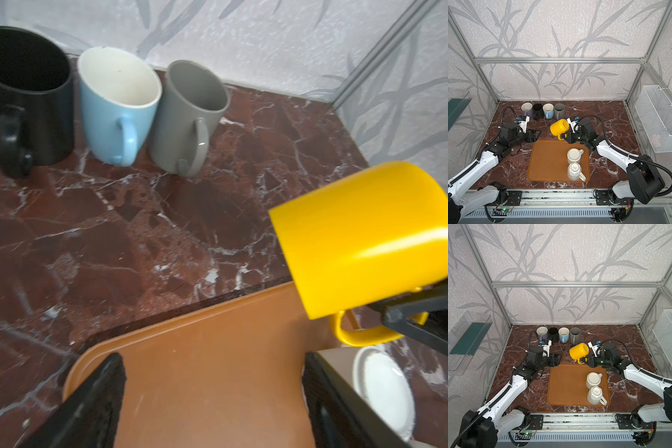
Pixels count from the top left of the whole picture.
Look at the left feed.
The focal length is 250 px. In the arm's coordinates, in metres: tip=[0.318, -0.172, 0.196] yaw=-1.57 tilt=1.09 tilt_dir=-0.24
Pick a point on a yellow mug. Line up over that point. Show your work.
Yellow mug: pixel (365, 236)
Spot straight below the gripper: (129, 386)
Error right in the image ≈ 0.090 m
Error up in the image ≈ 0.064 m
Image right, in the arm's axes = (cos(yaw), sin(yaw)) = (cos(-1.57), sin(-1.57)) = (0.001, -1.000)
Image up, in the arm's axes = (-sin(yaw), cos(yaw)) = (1.000, 0.001)
Move = error right · image right + error up · image up = 0.090 · (0.001, -1.000) + 0.064 · (1.000, 0.001) = (0.064, -0.090) m
Goal = tip + move = (0.318, -0.172) + (0.064, -0.090) = (0.382, -0.262) m
Length of the move = √(0.064² + (-0.090)²) = 0.110 m
Lined up to begin with (within 0.02 m)? 0.110 ≥ 0.02, so no
